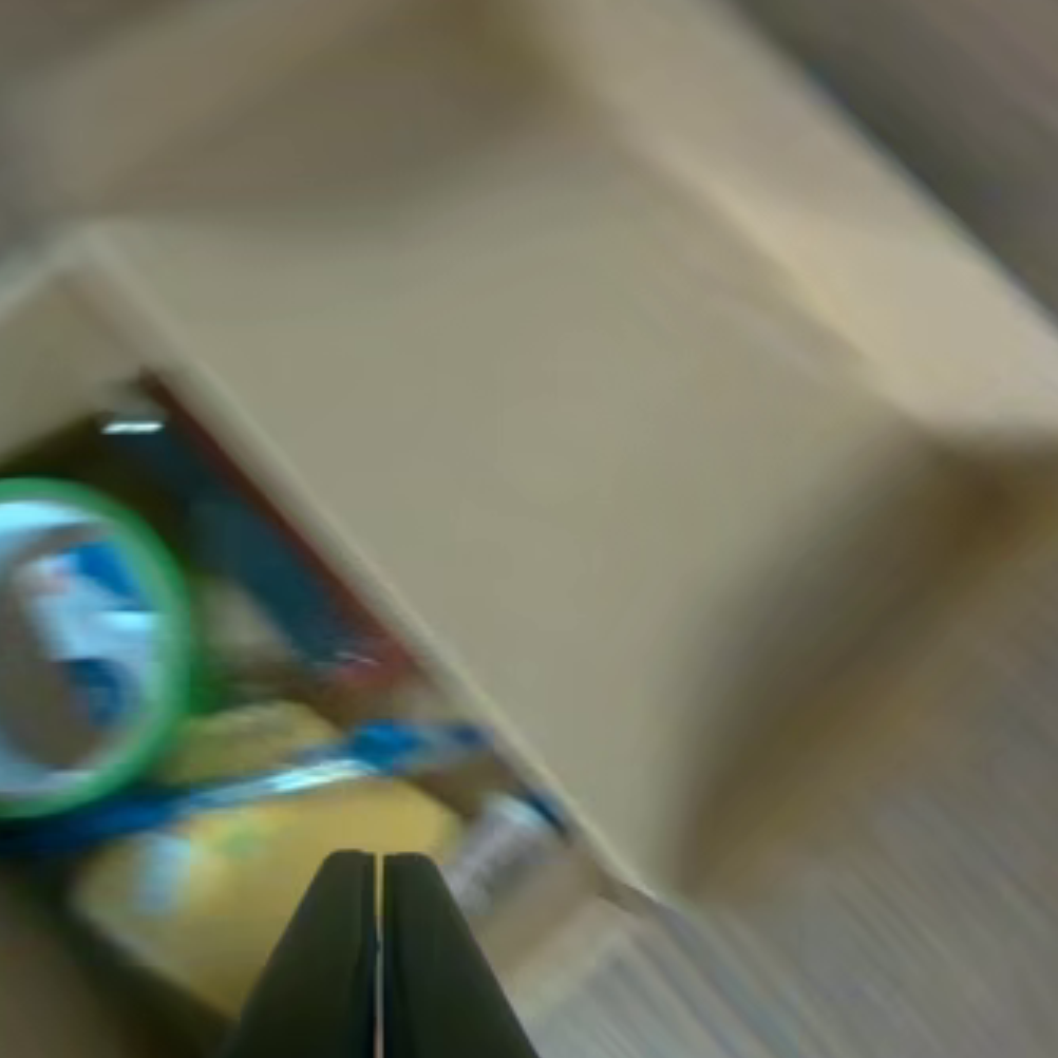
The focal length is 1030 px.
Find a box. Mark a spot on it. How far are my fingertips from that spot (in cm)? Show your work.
Where the fingertips would meet: pixel (381, 897), depth ≈ 9.5 cm
Box: pixel (628, 378), depth ≈ 23.6 cm
Forward = object depth − fingertip depth = 23.6 − 9.5 = 14.1 cm
Right of the fingertips ≈ 5.7 cm
Down from the fingertips ≈ -6.7 cm
Total distance = √(forward² + right² + down²) = √(14.1² + 5.7² + (-6.7)²) = 16.6 cm
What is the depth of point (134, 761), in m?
0.27
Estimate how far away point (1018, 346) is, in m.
0.22
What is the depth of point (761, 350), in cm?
24.5
